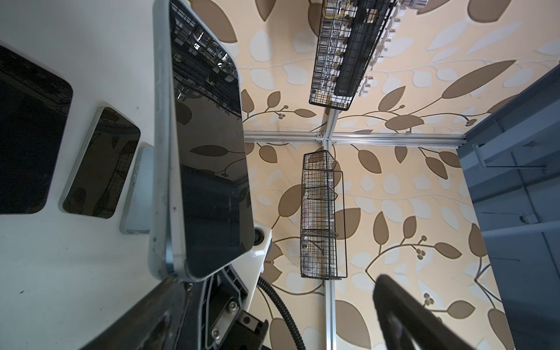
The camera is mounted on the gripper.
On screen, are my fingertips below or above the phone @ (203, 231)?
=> below
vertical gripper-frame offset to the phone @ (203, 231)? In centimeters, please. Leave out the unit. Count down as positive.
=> -1.6
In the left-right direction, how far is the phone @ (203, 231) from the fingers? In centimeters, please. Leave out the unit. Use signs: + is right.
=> -4.0
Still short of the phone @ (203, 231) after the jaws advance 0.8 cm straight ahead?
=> yes
